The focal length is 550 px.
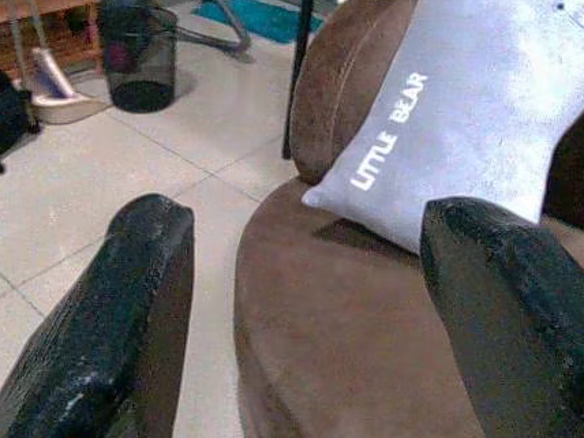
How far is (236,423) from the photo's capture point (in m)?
0.908

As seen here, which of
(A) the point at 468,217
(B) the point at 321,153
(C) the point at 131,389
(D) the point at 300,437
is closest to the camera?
(C) the point at 131,389

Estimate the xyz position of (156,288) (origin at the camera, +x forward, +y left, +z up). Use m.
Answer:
(0.071, 0.017, -0.009)

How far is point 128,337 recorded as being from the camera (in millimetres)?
63

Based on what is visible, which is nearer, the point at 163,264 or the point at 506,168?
the point at 163,264

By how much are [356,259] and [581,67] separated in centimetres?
32.7

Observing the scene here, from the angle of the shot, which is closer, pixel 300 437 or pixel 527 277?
pixel 527 277

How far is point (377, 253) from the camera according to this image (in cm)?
66.2

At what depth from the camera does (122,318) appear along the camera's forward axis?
2.54 inches

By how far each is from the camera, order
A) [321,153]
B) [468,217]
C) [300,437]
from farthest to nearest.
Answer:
[321,153]
[300,437]
[468,217]

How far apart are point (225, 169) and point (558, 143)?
2.744 feet

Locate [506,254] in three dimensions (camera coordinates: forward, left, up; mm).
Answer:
(75, -28, -5)

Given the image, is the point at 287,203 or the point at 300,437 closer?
the point at 300,437

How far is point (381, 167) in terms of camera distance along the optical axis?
0.621 m

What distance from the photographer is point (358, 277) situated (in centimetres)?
63.1

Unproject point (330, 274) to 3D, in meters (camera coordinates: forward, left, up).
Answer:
(0.638, -0.043, -0.063)

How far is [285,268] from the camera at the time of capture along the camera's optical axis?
2.150 ft

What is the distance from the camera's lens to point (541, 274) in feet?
0.231

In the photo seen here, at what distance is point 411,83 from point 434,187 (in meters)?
0.124

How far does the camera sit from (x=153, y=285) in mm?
71

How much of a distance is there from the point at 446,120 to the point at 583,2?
0.665ft

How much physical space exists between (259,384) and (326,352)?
9.6 cm
